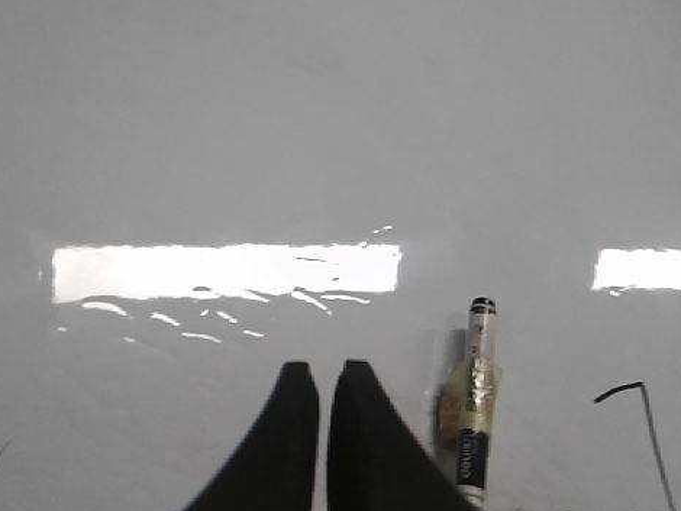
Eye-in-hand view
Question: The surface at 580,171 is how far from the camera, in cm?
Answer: 54.5 centimetres

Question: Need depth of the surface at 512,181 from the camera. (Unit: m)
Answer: 0.510 metres

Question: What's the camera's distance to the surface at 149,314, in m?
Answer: 0.359 metres

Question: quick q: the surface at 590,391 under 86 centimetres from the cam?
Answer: yep

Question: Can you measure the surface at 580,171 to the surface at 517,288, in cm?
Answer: 13.7 centimetres

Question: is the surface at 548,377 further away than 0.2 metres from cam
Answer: yep

